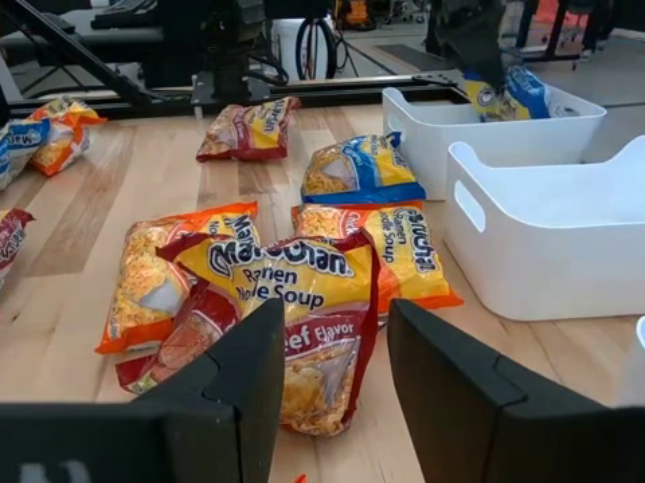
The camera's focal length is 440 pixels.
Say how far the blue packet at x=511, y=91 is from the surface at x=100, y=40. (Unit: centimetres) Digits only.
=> 117.0
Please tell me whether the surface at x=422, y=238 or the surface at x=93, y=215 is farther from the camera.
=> surface at x=93, y=215
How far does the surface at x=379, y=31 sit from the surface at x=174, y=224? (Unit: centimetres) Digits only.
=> 501.5
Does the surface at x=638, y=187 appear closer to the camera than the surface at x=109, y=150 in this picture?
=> Yep.
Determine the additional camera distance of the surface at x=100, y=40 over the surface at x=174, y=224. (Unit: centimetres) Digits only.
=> 86.8
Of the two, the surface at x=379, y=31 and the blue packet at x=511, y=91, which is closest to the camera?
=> blue packet at x=511, y=91
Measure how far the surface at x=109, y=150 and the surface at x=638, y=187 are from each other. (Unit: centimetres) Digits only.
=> 57.4
